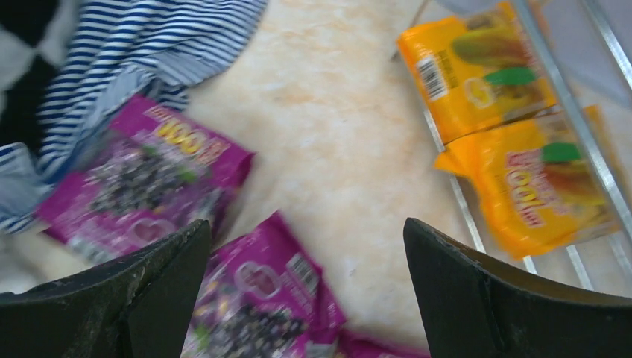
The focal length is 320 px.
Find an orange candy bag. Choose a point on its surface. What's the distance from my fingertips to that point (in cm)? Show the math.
Where the fingertips would meet: pixel (307, 225), depth ≈ 14.9 cm
Orange candy bag: pixel (521, 163), depth ≈ 31.1 cm
Forward = object depth - fingertip depth = 31.1 - 14.9 = 16.2 cm
Right of the fingertips ≈ 20.3 cm
Down from the fingertips ≈ -3.7 cm
Distance = √(forward² + right² + down²) = √(16.2² + 20.3² + (-3.7)²) = 26.2 cm
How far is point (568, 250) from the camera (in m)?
0.382
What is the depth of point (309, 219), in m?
0.361
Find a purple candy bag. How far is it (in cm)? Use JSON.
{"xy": [159, 178], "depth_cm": 30.1}
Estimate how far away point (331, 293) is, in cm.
32.3
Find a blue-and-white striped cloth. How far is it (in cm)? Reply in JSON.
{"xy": [152, 45], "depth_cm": 36.6}
